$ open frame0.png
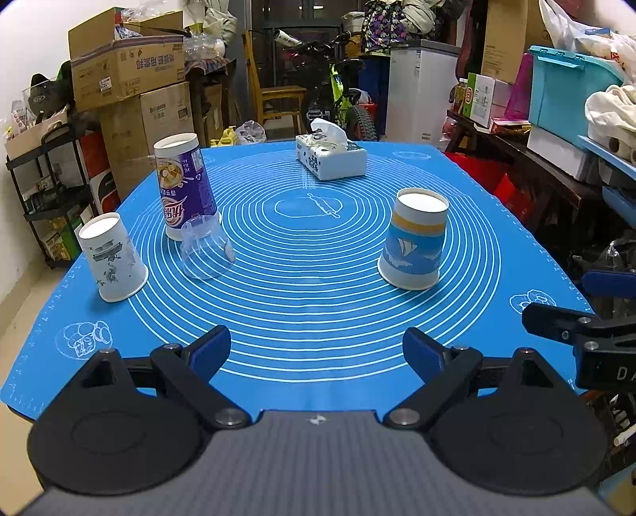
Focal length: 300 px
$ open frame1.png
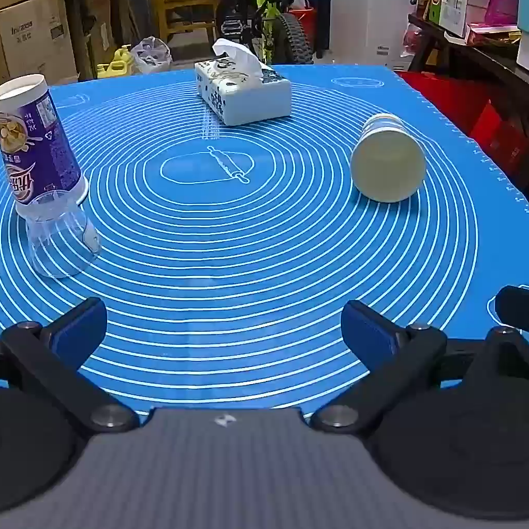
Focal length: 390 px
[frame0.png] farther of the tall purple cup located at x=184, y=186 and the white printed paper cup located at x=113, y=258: the tall purple cup
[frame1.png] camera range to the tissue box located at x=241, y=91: 0.440 m
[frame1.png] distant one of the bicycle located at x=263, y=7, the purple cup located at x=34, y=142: the bicycle
